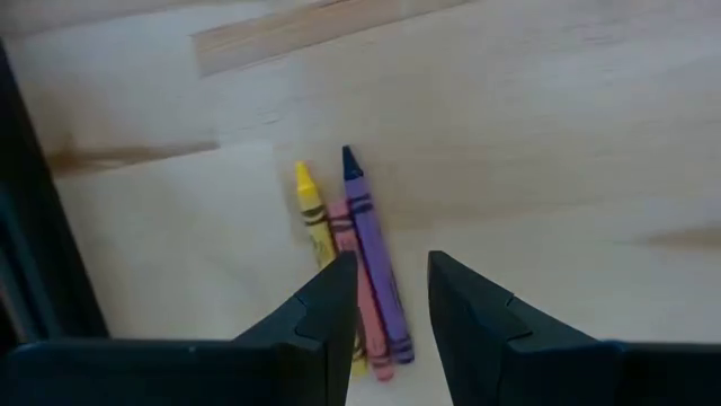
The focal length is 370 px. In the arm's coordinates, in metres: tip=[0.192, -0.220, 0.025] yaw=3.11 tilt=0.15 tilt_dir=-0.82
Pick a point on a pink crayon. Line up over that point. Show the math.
Pink crayon: pixel (341, 223)
Where the gripper would land: (399, 229)
Offset right in the image ≈ -0.023 m
Offset up in the image ≈ 0.002 m
Image right, in the arm's axes = (cos(yaw), sin(yaw)) = (cos(3.11), sin(3.11)) = (-1.000, 0.032)
Image up, in the arm's axes = (-sin(yaw), cos(yaw)) = (-0.032, -1.000)
Move = offset right × image right + offset up × image up = -0.023 × (-1.000, 0.032) + 0.002 × (-0.032, -1.000) = (0.023, -0.003) m
Goal = tip + move = (0.192, -0.220) + (0.023, -0.003) = (0.215, -0.223) m
Length of the move = √(0.023² + (-0.003)²) = 0.023 m
Lined up before the move (within 0.02 m)? 0.023 ≥ 0.02, so no
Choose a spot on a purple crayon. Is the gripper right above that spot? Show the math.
Purple crayon: pixel (376, 255)
Where the gripper would land: (399, 229)
Offset right in the image ≈ -0.009 m
Offset up in the image ≈ -0.010 m
Image right, in the arm's axes = (cos(yaw), sin(yaw)) = (cos(3.11), sin(3.11)) = (-1.000, 0.032)
Image up, in the arm's axes = (-sin(yaw), cos(yaw)) = (-0.032, -1.000)
Move = offset right × image right + offset up × image up = -0.009 × (-1.000, 0.032) + (-0.010) × (-0.032, -1.000) = (0.009, 0.010) m
Goal = tip + move = (0.192, -0.220) + (0.009, 0.010) = (0.201, -0.210) m
Length of the move = √(0.009² + 0.010²) = 0.013 m
Lined up (within 0.02 m)? 0.013 < 0.02, so yes
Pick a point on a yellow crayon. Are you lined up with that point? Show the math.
Yellow crayon: pixel (309, 196)
Where the gripper would land: (399, 229)
Offset right in the image ≈ -0.036 m
Offset up in the image ≈ 0.013 m
Image right, in the arm's axes = (cos(yaw), sin(yaw)) = (cos(3.11), sin(3.11)) = (-1.000, 0.032)
Image up, in the arm's axes = (-sin(yaw), cos(yaw)) = (-0.032, -1.000)
Move = offset right × image right + offset up × image up = -0.036 × (-1.000, 0.032) + 0.013 × (-0.032, -1.000) = (0.036, -0.014) m
Goal = tip + move = (0.192, -0.220) + (0.036, -0.014) = (0.228, -0.234) m
Length of the move = √(0.036² + (-0.014)²) = 0.039 m
Lined up (within 0.02 m)? 0.039 ≥ 0.02, so no
